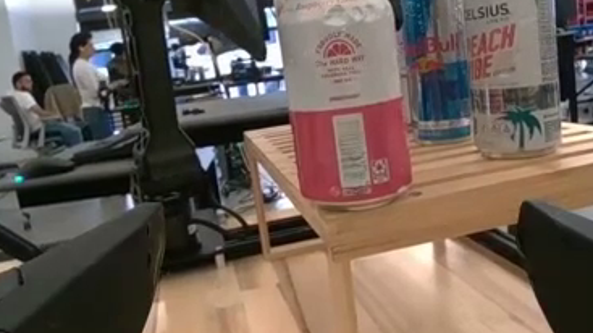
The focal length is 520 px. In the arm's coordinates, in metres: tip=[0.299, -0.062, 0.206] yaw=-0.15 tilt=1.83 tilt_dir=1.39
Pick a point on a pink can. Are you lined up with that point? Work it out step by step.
Pink can: pixel (343, 91)
Going straight down, the gripper lands: below the picture
Error right in the picture ≈ 0.016 m
Error up in the picture ≈ 0.164 m
Picture right, in the arm's axes = (cos(yaw), sin(yaw)) = (cos(-0.15), sin(-0.15)) = (0.989, -0.149)
Picture up, in the arm's axes = (-sin(yaw), cos(yaw)) = (0.149, 0.989)
Move = error right × picture right + error up × picture up = 0.016 × (0.989, -0.149) + 0.164 × (0.149, 0.989) = (0.040, 0.160) m
New position = tip + move = (0.299, -0.062) + (0.040, 0.160) = (0.339, 0.098) m
Length of the move = √(0.040² + 0.160²) = 0.165 m
Lined up (within 0.02 m)? 0.165 ≥ 0.02, so no
